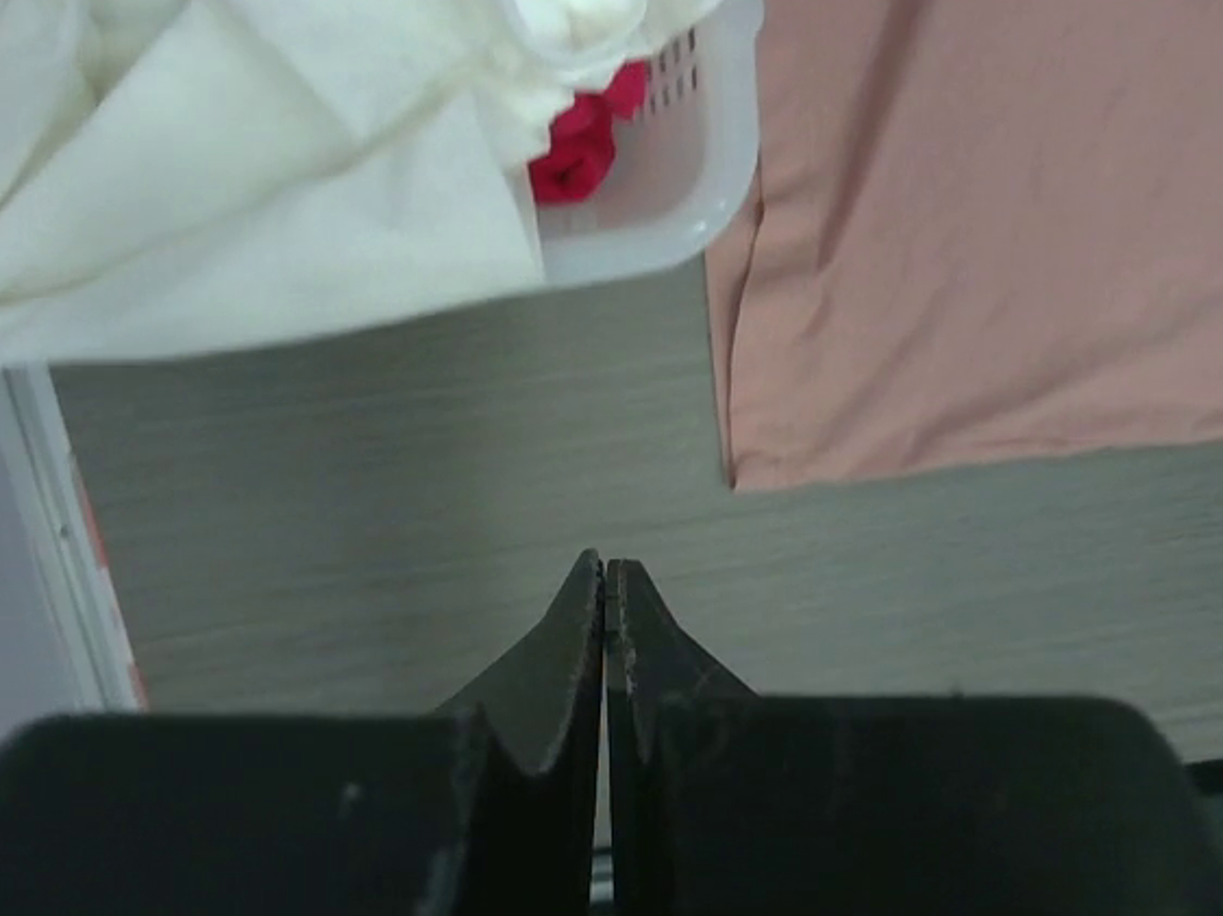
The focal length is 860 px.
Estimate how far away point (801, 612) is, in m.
0.393
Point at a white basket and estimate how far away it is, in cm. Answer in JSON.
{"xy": [673, 192], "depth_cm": 25.8}
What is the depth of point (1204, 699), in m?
0.413
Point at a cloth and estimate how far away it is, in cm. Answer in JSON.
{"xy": [1030, 236], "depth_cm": 35.4}
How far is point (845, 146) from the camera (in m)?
0.342
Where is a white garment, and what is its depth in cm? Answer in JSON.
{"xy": [294, 166], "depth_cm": 21.9}
